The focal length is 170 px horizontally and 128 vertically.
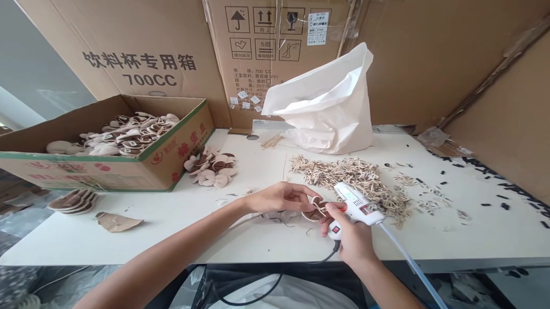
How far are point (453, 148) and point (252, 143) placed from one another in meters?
0.792

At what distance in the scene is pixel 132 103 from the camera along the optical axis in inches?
24.22

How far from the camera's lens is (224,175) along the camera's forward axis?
0.466 meters

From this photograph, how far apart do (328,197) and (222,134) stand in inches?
20.00

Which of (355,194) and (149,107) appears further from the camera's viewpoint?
(149,107)

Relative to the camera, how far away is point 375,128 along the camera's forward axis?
2.527 feet

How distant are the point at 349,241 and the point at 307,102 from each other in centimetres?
41.2

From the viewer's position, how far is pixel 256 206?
314 millimetres

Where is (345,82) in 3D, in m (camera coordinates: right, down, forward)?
(0.163, -0.218, 0.383)

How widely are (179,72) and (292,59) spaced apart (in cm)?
36.6

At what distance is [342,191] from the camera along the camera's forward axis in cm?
34.4

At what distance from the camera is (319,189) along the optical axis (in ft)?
1.503

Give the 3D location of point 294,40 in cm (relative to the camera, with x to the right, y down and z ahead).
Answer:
(5.5, -42.1, 46.7)

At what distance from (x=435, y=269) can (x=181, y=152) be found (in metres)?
1.349

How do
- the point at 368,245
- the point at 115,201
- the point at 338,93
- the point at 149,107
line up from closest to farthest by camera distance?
the point at 368,245, the point at 338,93, the point at 115,201, the point at 149,107

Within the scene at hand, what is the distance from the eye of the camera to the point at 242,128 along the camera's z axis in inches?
28.15

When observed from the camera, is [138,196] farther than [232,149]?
No

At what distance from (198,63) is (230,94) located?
14.3 centimetres

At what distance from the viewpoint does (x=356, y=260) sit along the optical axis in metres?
0.275

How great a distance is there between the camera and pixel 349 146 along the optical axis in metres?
0.566

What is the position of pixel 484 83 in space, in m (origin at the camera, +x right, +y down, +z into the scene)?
(0.675, -0.302, 0.527)

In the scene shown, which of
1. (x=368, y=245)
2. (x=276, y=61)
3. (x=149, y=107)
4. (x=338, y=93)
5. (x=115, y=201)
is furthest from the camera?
(x=149, y=107)

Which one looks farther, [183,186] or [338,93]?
[183,186]
